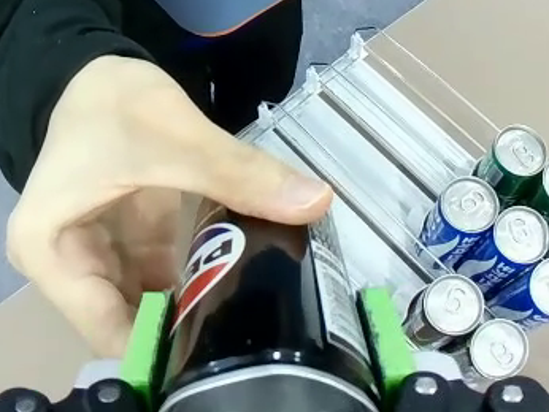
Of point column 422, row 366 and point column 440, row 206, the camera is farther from point column 440, row 206.
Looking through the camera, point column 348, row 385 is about 11 centimetres away.
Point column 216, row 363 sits 11 centimetres from the camera.
